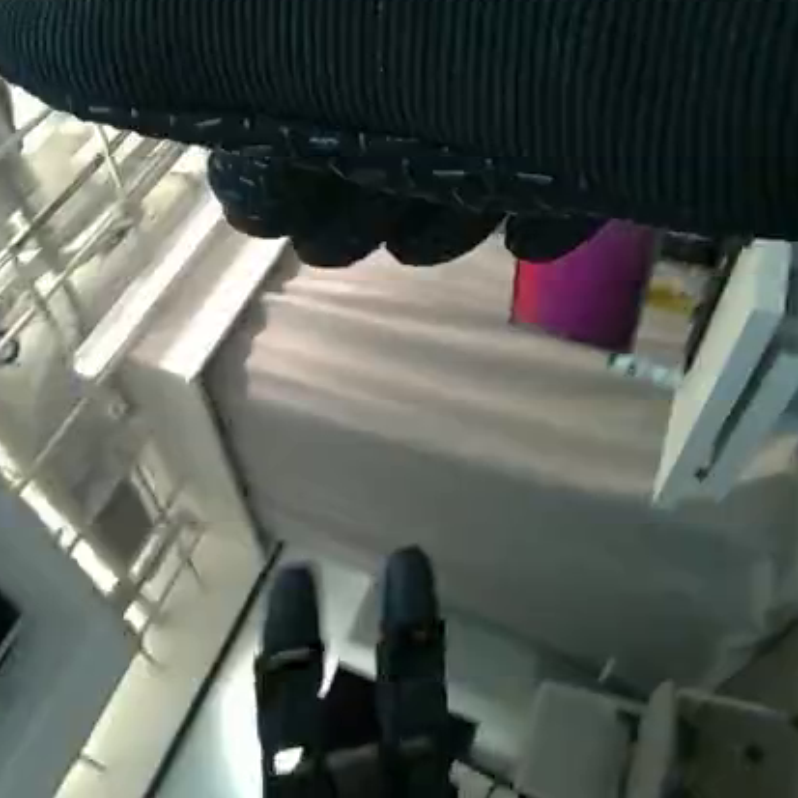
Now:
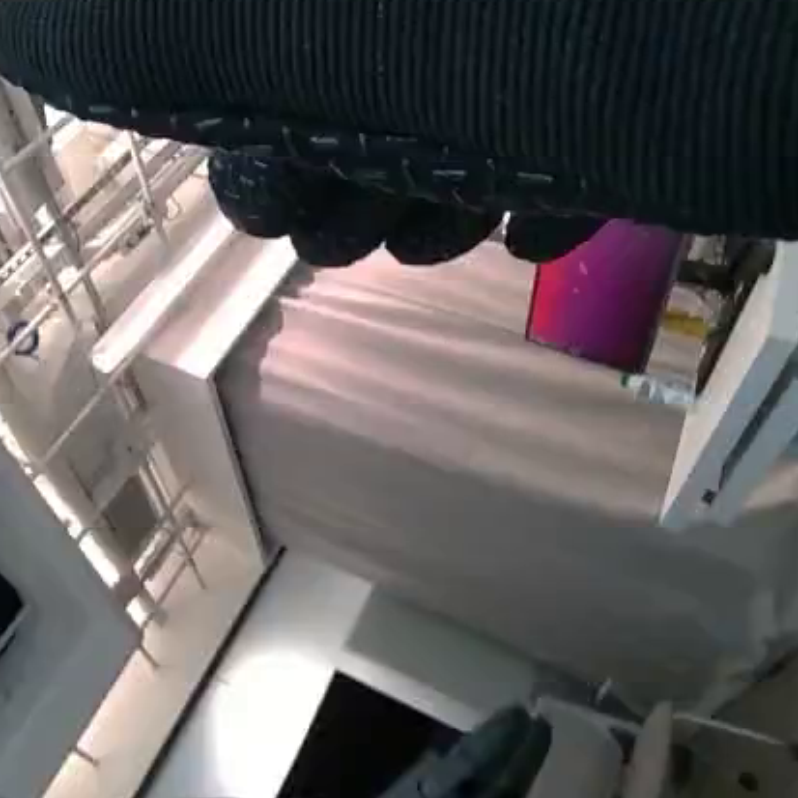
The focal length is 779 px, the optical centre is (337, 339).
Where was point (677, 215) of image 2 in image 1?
on the gripper
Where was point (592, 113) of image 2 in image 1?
on the gripper
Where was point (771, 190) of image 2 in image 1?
on the gripper
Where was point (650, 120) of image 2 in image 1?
on the gripper
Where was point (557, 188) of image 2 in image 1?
on the gripper
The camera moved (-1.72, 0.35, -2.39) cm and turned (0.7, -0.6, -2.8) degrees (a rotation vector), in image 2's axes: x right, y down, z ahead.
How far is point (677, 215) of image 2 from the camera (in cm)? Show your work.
Same point in image 1: it moves with the camera, so can't triangulate
Depth ~ 6.7 cm
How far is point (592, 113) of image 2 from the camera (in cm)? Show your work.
Same point in image 1: it moves with the camera, so can't triangulate
Depth ~ 6.5 cm
